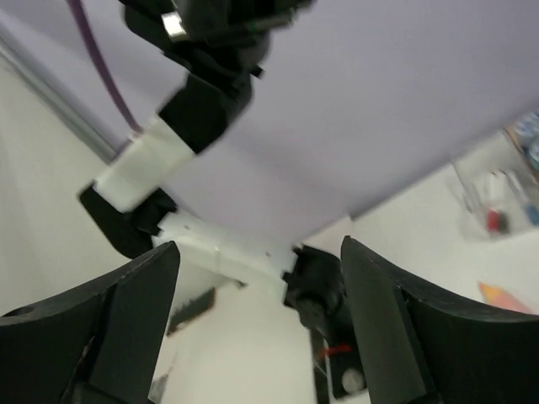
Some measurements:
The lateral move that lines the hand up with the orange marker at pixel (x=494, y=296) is 10 inches right.
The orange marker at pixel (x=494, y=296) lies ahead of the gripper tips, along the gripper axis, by 3 inches.
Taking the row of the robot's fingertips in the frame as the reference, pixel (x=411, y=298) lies below it.
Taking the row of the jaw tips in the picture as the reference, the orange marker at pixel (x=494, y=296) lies below it.
